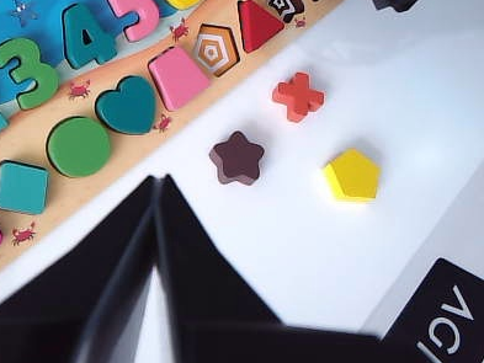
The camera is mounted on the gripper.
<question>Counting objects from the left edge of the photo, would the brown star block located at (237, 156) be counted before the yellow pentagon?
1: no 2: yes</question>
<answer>2: yes</answer>
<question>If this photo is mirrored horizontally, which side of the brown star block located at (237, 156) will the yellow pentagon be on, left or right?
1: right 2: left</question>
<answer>2: left</answer>
